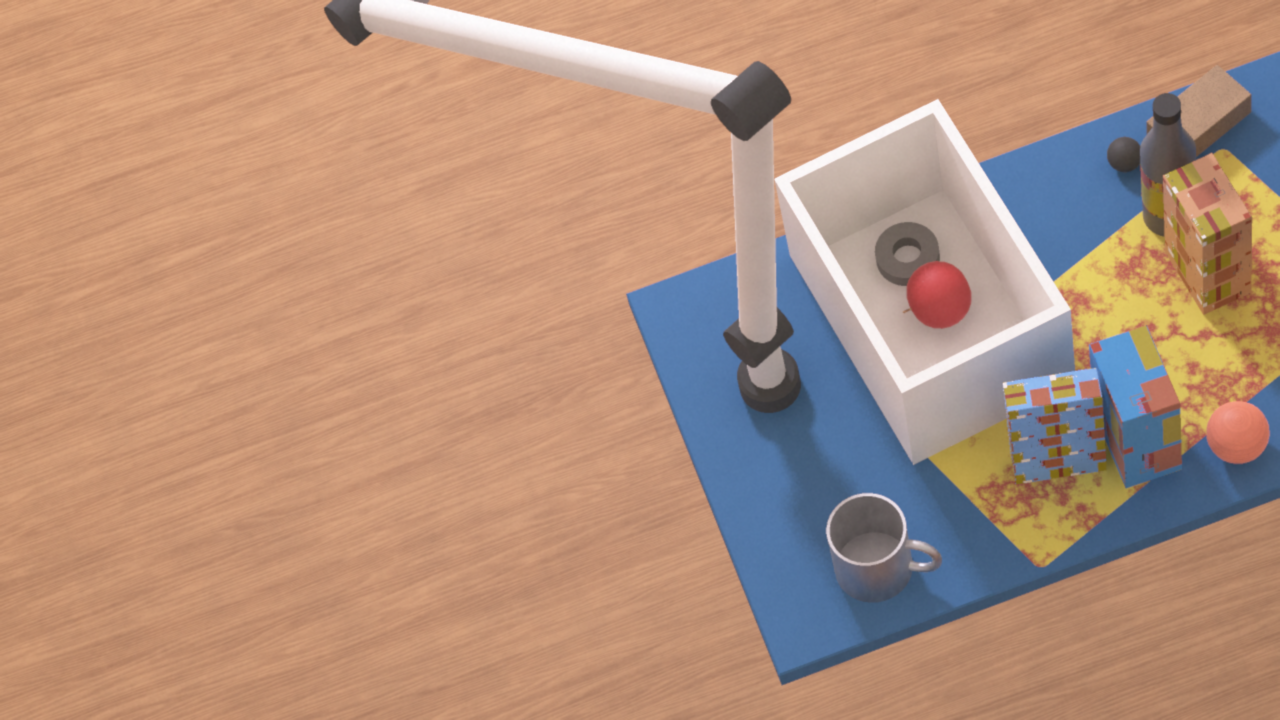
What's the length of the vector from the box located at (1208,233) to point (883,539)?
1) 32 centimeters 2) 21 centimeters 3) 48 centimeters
3)
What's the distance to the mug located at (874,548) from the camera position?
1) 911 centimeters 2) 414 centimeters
2)
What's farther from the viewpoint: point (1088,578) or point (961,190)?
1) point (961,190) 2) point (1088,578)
2)
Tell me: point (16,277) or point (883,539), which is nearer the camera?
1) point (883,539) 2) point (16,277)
1)
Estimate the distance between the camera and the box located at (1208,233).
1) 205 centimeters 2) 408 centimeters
2)
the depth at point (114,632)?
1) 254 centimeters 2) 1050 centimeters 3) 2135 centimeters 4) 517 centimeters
4)
